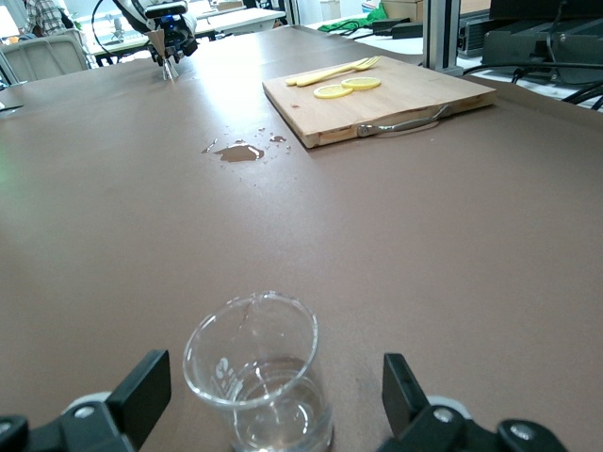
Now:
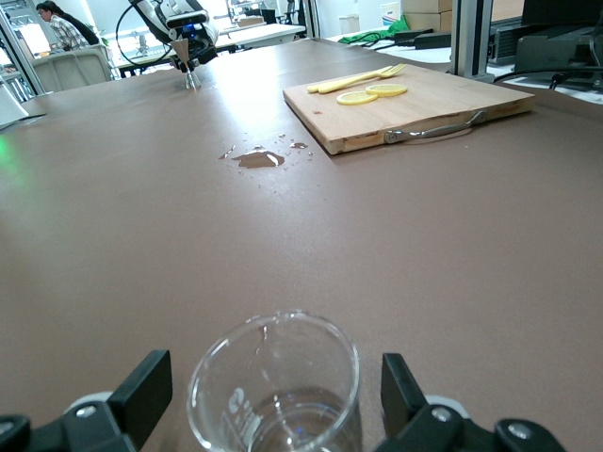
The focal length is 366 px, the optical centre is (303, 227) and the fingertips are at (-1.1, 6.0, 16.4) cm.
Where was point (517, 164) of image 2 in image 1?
[476, 156]
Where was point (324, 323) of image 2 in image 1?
[290, 300]
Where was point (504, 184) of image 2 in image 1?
[463, 175]
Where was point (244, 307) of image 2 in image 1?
[228, 291]
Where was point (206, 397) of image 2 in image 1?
[198, 363]
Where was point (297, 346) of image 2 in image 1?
[271, 321]
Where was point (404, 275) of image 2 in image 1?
[370, 260]
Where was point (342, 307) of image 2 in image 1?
[314, 289]
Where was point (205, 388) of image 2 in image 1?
[197, 355]
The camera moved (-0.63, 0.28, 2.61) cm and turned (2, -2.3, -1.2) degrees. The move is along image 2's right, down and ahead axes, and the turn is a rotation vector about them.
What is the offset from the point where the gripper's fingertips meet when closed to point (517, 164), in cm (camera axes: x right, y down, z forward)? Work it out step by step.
Match in image 1: (476, 156)
Lens distortion: small, but there's too little parallax to triangulate reliably
Estimated depth ≈ 30.7 cm
Right of the camera ≈ 18.2 cm
Down from the camera ≈ -5.4 cm
Offset = (right, down, depth) - fingertips = (18.2, -5.4, 30.7) - (-1.1, 6.0, 16.4) = (19.3, -11.4, 14.3) cm
Would the fingertips close on that exact spot? no
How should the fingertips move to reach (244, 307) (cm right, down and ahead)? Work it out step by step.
Match in image 1: (228, 291)
Lens distortion: small
Without the rotation = (228, 291) rotated by (-2, 2.3, 1.2) degrees = (241, 302)
Parallax in y = 302 - 307 = -5 px, too small to triangulate
Estimated depth ≈ 21.3 cm
Right of the camera = (x - centre x) * depth / focal length = (244 - 303) * 21.3 / 366 = -3.4 cm
Down from the camera = (y - centre y) * depth / focal length = (307 - 227) * 21.3 / 366 = 4.7 cm
Offset = (right, down, depth) - fingertips = (-3.4, 4.7, 21.3) - (-1.1, 6.0, 16.4) = (-2.3, -1.3, 4.9) cm
Would the fingertips close on that exact spot? no
